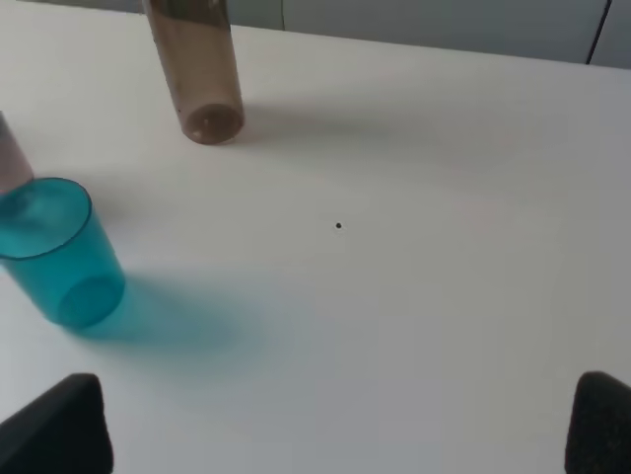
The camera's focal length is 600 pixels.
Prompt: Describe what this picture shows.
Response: A white tabletop holds a translucent teal cup, a brownish see-through container and part of a pinkish object on the left, with dark gripper fingers at the bottom corners.

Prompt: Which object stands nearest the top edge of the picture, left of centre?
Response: It is a tall, brownish, see-through container, only partly in view.

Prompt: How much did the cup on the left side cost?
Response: The photo doesn't show its price, so I can't tell.

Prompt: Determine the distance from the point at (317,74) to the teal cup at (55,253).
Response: 34.9 cm.

